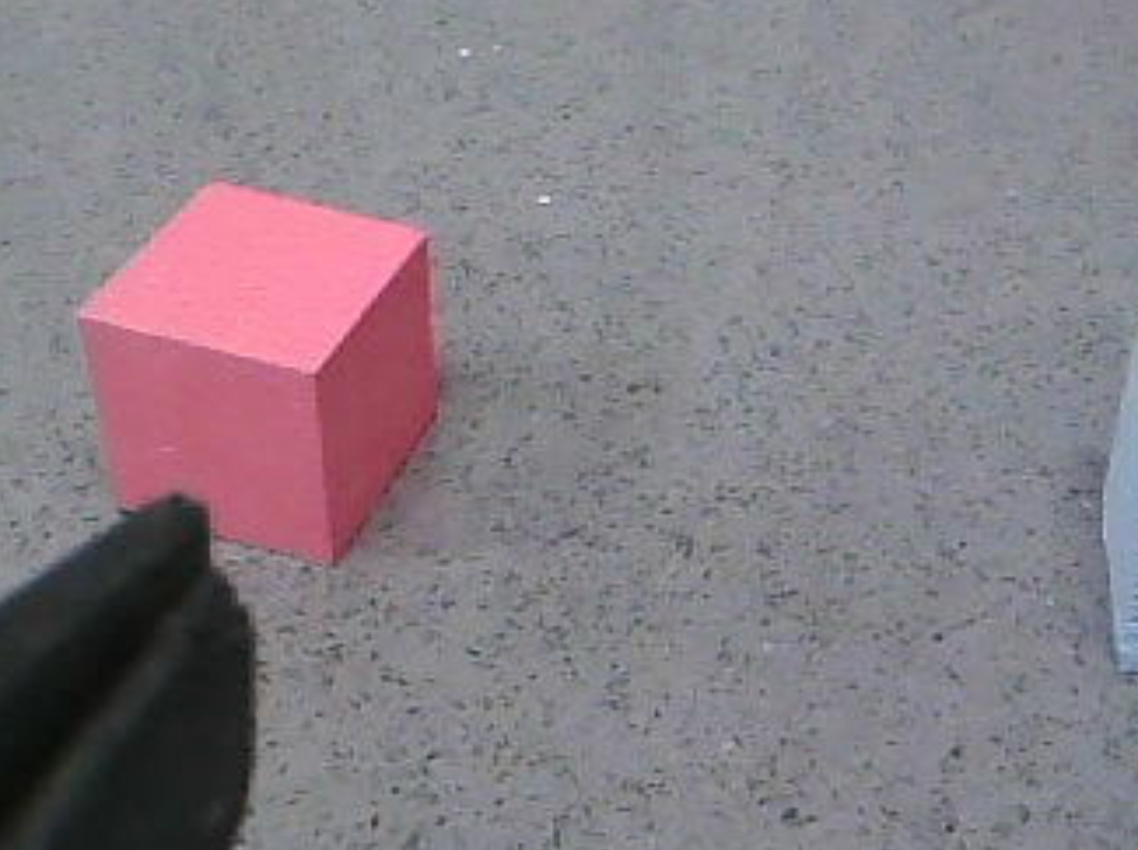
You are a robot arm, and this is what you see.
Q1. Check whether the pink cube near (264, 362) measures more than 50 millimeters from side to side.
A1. Yes.

